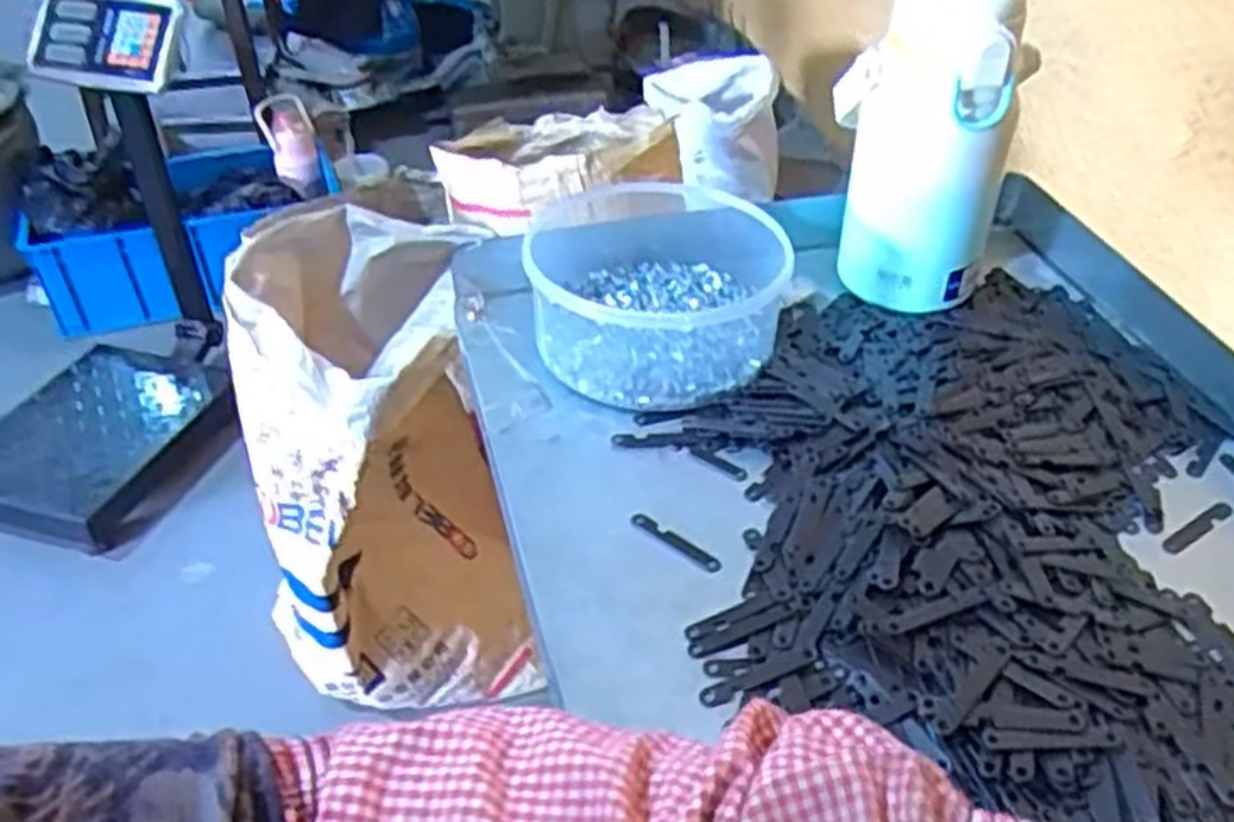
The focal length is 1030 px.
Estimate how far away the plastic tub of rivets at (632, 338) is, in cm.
61.4
